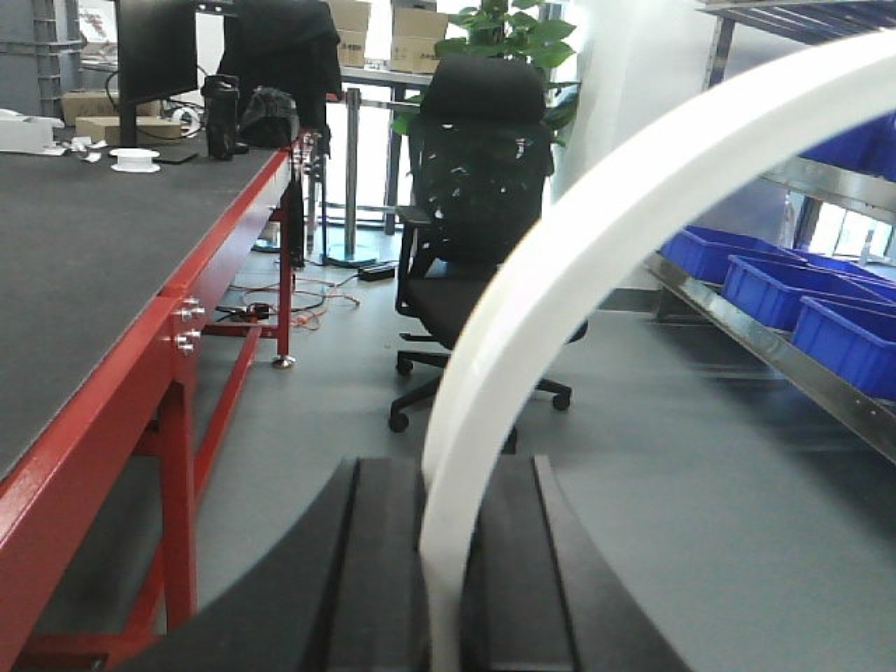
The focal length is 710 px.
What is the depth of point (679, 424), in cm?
228.9
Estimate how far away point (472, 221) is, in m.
2.258
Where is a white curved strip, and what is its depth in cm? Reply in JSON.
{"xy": [730, 133], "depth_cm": 7.9}
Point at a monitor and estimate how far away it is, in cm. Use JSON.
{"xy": [157, 28], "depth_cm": 164.2}
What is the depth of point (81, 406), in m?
0.668
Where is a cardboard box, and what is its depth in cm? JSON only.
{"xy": [417, 28], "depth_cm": 318.2}
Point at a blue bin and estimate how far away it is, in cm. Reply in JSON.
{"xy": [850, 339], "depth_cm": 189.1}
